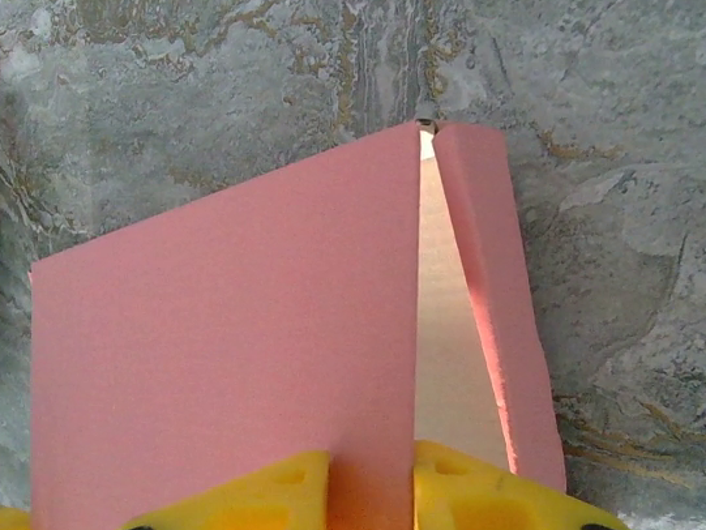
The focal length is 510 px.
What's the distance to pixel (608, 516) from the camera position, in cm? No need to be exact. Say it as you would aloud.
Six centimetres.
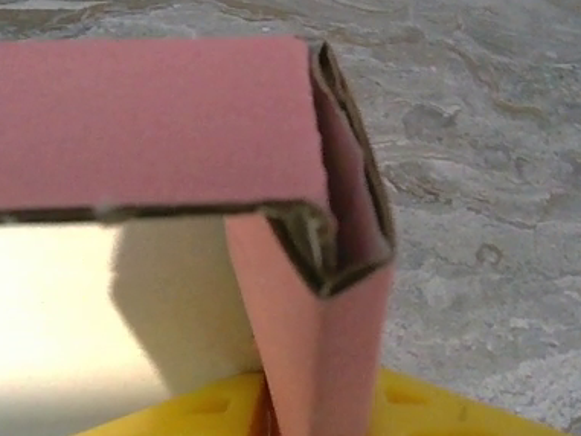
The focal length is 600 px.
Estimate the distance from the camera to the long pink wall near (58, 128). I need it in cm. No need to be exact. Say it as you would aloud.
Five centimetres.
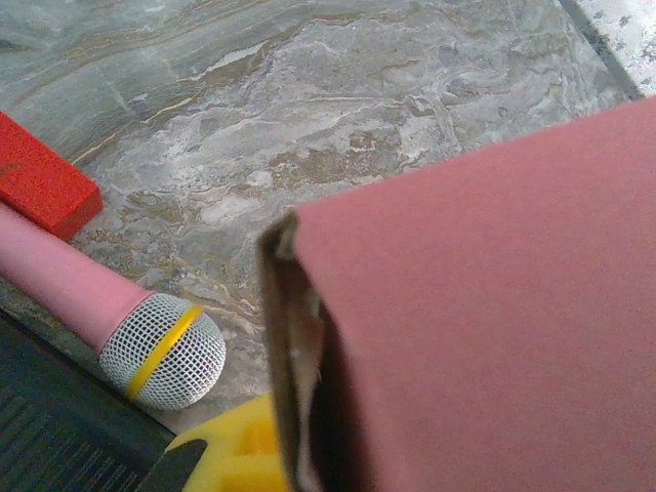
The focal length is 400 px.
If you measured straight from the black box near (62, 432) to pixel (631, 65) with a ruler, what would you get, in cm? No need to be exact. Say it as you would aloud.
Seventy-five centimetres.
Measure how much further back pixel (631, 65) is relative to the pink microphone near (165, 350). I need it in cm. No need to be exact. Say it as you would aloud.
Forty centimetres.
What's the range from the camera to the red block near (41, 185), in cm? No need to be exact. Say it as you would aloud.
Nineteen centimetres.
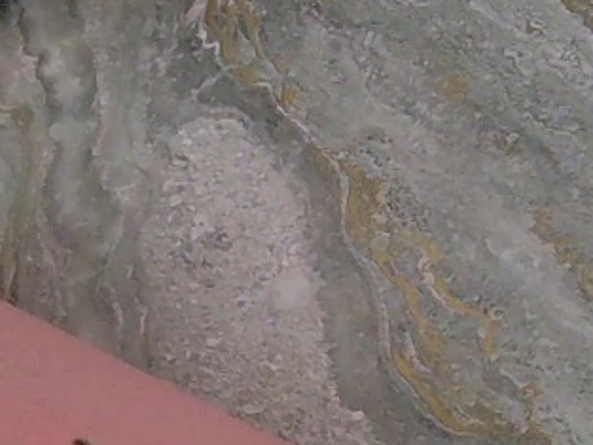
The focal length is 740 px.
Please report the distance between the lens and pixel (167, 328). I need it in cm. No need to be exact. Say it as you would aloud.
Twenty-two centimetres.
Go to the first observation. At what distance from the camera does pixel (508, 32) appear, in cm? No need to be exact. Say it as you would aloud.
Twelve centimetres.
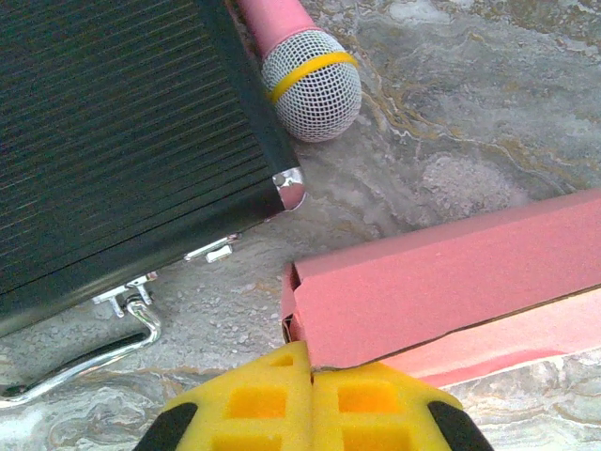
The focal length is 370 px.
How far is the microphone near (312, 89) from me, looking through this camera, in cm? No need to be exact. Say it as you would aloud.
Eighteen centimetres.
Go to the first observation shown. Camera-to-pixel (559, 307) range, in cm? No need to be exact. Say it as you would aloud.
Twelve centimetres.
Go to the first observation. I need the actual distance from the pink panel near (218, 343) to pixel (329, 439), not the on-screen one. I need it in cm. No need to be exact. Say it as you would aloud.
Four centimetres.
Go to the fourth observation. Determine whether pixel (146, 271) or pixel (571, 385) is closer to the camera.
Pixel (571, 385).
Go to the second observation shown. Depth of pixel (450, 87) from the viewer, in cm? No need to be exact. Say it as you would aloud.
Thirty-three centimetres.
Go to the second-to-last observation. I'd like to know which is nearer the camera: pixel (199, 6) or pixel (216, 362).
Pixel (216, 362).
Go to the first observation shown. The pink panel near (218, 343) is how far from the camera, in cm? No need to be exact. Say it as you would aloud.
Twelve centimetres.
